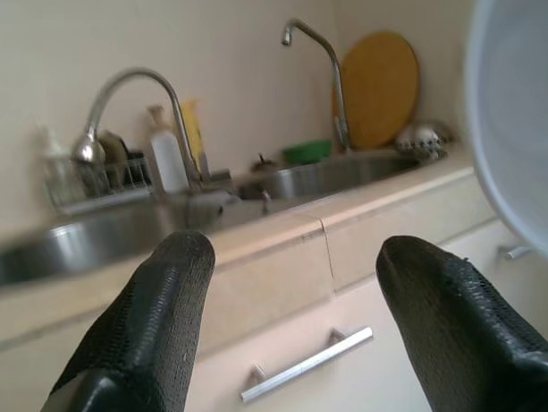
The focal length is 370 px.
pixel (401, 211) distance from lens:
415 millimetres
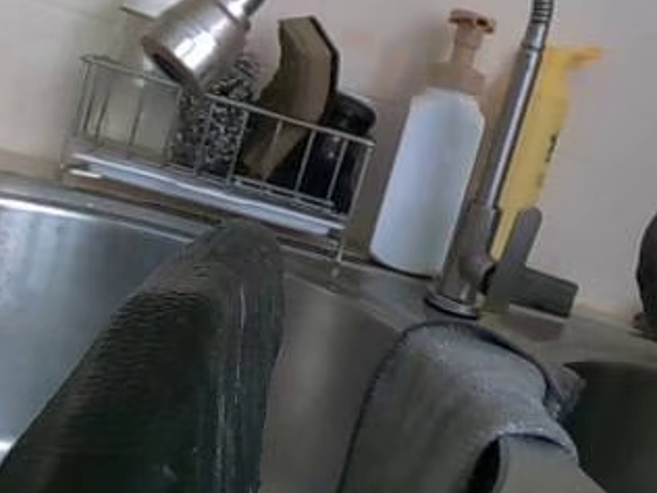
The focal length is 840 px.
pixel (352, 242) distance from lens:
619 millimetres
